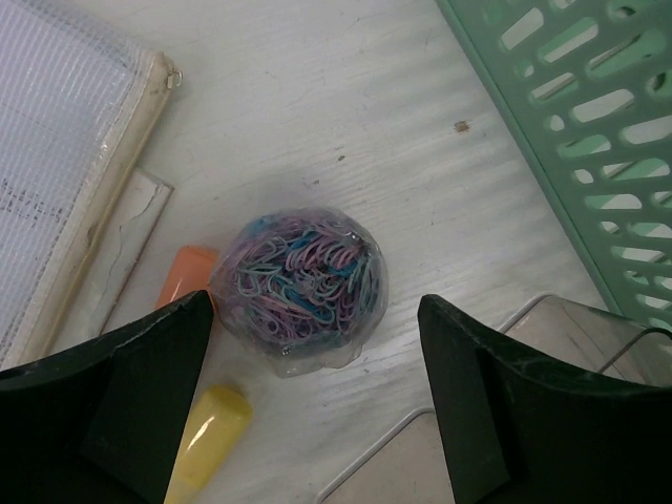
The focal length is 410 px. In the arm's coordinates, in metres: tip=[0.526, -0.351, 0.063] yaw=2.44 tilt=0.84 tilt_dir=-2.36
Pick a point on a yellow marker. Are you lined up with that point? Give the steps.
Yellow marker: pixel (211, 435)
Spot straight below the gripper: (313, 302)
Offset right in the picture ~ -0.042 m
Offset up in the picture ~ -0.059 m
Picture right, in the arm's axes = (cos(yaw), sin(yaw)) = (cos(2.44), sin(2.44)) = (-0.764, 0.645)
Picture up, in the arm's axes = (-sin(yaw), cos(yaw)) = (-0.645, -0.764)
Move = offset right * picture right + offset up * picture up = -0.042 * (-0.764, 0.645) + (-0.059) * (-0.645, -0.764) = (0.070, 0.018) m
New position = tip + move = (0.526, -0.351) + (0.070, 0.018) = (0.596, -0.333) m
Length of the move = sqrt(0.070**2 + 0.018**2) = 0.072 m
Lined up (within 0.02 m)? 0.072 >= 0.02, so no
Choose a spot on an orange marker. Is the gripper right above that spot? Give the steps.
Orange marker: pixel (184, 275)
Spot straight below the gripper: (313, 302)
Offset right in the picture ~ -0.050 m
Offset up in the picture ~ 0.008 m
Picture right, in the arm's axes = (cos(yaw), sin(yaw)) = (cos(2.44), sin(2.44)) = (-0.764, 0.645)
Picture up, in the arm's axes = (-sin(yaw), cos(yaw)) = (-0.645, -0.764)
Move = offset right * picture right + offset up * picture up = -0.050 * (-0.764, 0.645) + 0.008 * (-0.645, -0.764) = (0.033, -0.038) m
New position = tip + move = (0.526, -0.351) + (0.033, -0.038) = (0.559, -0.389) m
Length of the move = sqrt(0.033**2 + (-0.038)**2) = 0.050 m
Lined up (within 0.02 m)? 0.050 >= 0.02, so no
